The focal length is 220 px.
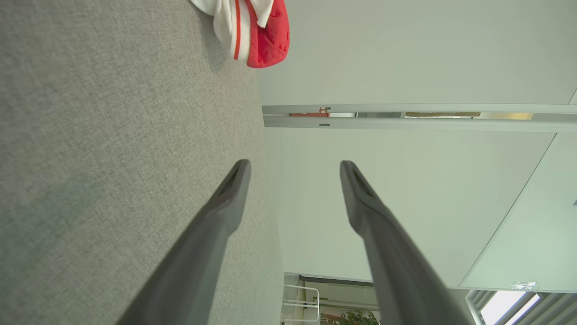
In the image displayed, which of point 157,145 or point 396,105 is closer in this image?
point 157,145

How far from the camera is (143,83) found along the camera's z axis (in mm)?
143

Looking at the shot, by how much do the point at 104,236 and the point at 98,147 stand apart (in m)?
0.051

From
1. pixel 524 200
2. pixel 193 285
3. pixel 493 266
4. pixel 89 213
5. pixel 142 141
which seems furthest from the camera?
pixel 493 266

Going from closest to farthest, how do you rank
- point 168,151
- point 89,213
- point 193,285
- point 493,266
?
point 193,285 → point 89,213 → point 168,151 → point 493,266

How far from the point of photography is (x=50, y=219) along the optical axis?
0.320ft

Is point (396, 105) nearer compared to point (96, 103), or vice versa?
point (96, 103)

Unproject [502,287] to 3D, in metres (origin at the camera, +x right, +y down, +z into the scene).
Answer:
(1.034, 0.635, 0.999)

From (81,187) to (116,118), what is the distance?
0.042 meters

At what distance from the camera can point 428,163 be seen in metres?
0.763

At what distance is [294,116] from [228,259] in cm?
55.9

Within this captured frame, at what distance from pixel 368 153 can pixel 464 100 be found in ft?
1.047

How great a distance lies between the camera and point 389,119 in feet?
2.332

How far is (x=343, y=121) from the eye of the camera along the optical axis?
0.737 metres

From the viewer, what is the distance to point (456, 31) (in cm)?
56.2

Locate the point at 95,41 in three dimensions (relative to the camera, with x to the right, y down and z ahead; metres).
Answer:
(-0.102, -0.061, 0.112)

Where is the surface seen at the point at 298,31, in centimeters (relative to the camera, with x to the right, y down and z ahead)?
(3.0, -35.2, 62.1)

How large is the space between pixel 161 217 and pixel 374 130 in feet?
2.298

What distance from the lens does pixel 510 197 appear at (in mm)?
771

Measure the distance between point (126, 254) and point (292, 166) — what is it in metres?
0.726

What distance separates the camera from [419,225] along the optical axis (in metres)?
0.912

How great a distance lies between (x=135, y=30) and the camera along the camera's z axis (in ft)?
0.440

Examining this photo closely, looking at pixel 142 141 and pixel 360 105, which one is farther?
pixel 360 105
